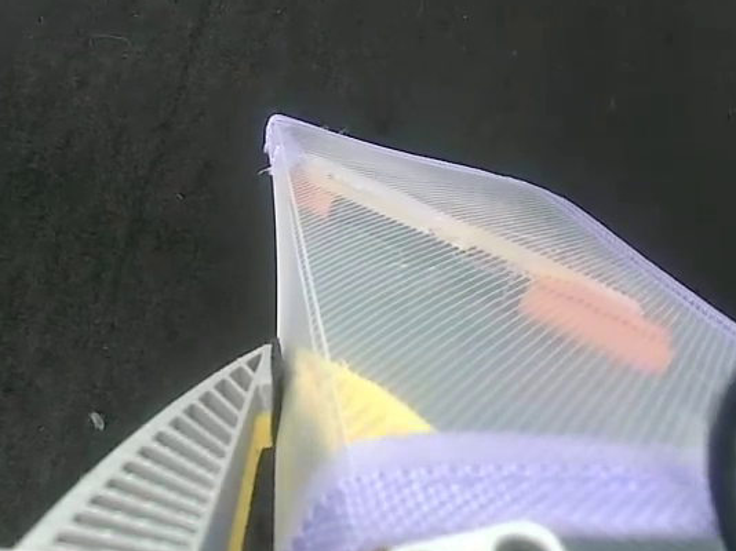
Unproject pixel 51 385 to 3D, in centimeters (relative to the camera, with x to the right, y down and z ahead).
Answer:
(-12.6, 4.4, 24.8)

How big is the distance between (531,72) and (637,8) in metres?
0.058

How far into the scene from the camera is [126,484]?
0.302 feet

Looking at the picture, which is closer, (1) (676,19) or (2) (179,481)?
(2) (179,481)

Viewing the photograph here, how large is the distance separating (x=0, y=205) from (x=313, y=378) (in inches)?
7.07

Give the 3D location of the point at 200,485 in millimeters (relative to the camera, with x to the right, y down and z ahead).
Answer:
(-25, 31, 93)

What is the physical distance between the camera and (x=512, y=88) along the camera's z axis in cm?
27.6

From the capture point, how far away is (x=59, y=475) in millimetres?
251

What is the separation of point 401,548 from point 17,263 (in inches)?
8.71

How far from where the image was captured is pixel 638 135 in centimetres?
28.8

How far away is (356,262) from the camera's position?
21.5 centimetres

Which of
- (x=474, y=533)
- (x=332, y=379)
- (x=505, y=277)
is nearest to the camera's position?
(x=474, y=533)

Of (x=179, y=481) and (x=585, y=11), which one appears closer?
(x=179, y=481)

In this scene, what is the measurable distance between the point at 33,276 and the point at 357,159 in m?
0.136

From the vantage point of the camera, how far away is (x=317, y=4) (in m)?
0.260

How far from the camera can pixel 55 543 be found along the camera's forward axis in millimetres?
81

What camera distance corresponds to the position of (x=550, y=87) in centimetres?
27.9
